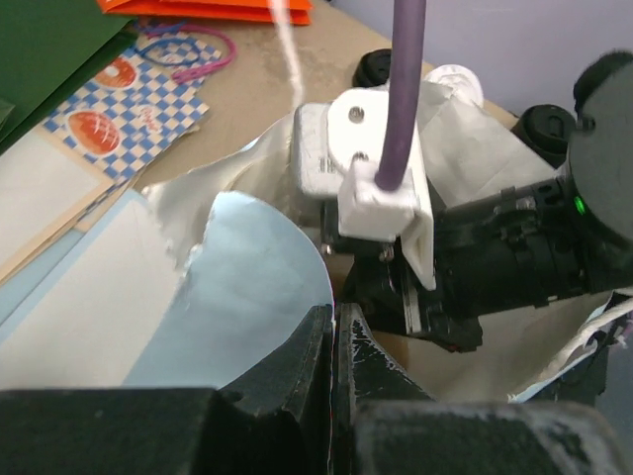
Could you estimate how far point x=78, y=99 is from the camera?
0.449 meters
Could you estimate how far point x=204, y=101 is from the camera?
0.512 meters
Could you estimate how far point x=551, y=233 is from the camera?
0.169 meters
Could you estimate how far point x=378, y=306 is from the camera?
0.190 meters
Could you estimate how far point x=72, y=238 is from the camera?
0.407 meters
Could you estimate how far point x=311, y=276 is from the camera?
0.154 meters
